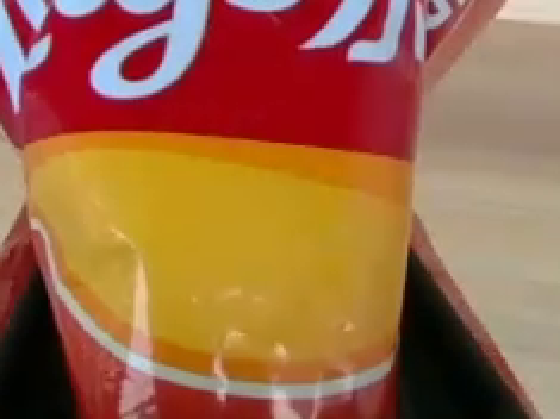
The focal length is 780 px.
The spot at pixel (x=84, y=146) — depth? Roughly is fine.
Depth: 7 centimetres.
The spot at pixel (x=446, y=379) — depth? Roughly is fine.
Depth: 9 centimetres.
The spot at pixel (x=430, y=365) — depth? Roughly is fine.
Depth: 9 centimetres.
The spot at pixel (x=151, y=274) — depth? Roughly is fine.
Depth: 7 centimetres.
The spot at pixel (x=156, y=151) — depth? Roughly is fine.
Depth: 6 centimetres.
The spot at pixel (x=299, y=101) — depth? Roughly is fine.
Depth: 7 centimetres.
